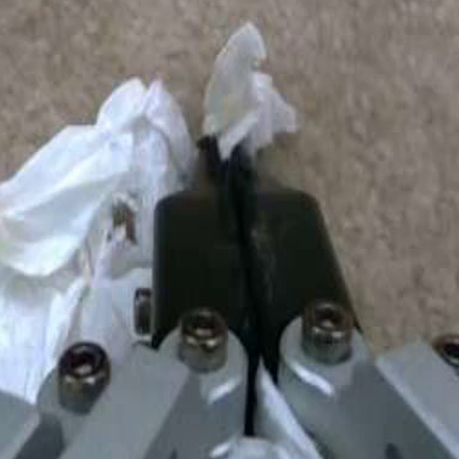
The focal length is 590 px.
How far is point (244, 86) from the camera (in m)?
0.13
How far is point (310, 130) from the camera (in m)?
0.13
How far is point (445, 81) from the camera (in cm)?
12.4
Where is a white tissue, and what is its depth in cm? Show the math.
Pixel: (244, 109)
Edges: (204, 107), (271, 78)
Apparent span = √((271 - 204)² + (107 - 78)²) = 73 px
Physical span ≈ 1.5 cm
Depth = focal length · physical span / apparent span = 590 · 1.5 / 73 = 12.1 cm
